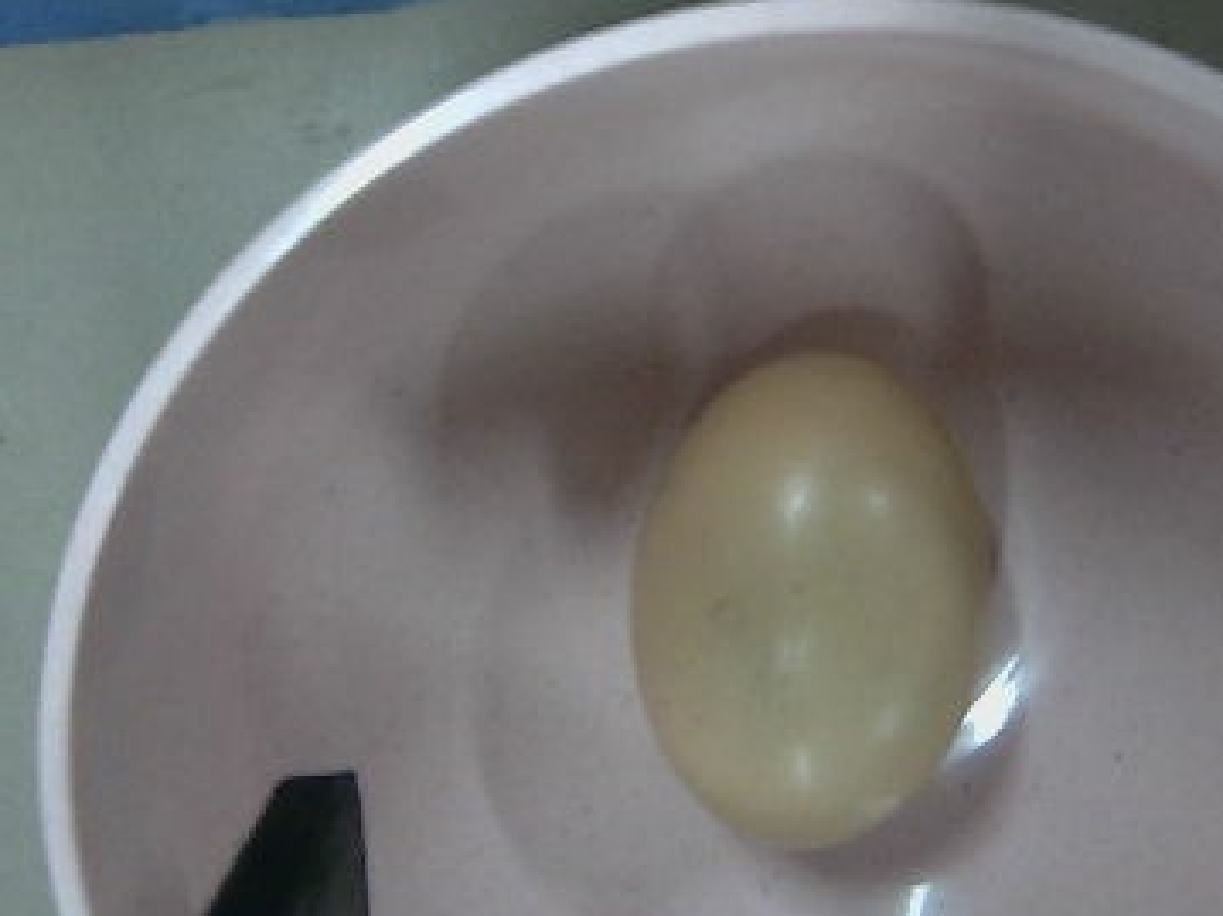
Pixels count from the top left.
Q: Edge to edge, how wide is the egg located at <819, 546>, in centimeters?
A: 4.3
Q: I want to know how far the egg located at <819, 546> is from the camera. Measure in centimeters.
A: 17.8
